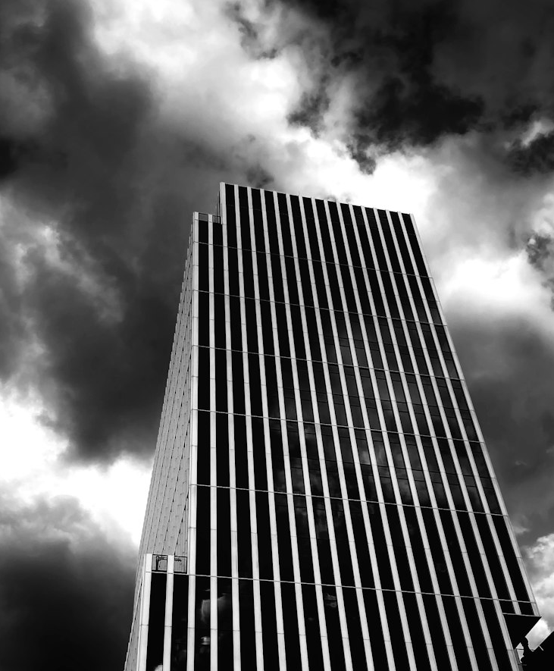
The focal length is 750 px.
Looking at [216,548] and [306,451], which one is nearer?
[216,548]

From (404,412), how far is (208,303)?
2336cm

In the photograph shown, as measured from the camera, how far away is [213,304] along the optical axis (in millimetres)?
79382

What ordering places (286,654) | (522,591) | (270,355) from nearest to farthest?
(286,654) < (522,591) < (270,355)

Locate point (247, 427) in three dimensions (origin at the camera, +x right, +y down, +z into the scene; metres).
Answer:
(-2.69, 8.34, 67.72)

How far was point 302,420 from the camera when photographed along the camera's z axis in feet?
229

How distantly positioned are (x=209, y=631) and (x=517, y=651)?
24.2m

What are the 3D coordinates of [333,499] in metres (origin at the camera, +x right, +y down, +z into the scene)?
(4.84, 14.16, 63.90)

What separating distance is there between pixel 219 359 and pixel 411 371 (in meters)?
20.6

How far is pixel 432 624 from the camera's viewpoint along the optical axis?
56.4m

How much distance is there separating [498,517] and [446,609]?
1261 cm

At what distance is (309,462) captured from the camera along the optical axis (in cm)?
6639

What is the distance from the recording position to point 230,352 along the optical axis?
244 feet

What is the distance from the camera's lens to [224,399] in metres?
69.7

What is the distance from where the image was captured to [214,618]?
52.4m

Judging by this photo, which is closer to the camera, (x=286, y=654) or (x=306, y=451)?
(x=286, y=654)

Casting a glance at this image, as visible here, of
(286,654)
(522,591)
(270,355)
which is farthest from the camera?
(270,355)

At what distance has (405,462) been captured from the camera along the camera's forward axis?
227ft

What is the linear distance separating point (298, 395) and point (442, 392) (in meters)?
16.5

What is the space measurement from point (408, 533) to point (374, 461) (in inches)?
311

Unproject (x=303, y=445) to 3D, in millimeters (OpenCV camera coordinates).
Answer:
(2411, 10033, 67739)

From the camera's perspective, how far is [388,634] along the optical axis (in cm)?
5489

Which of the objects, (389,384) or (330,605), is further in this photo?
(389,384)
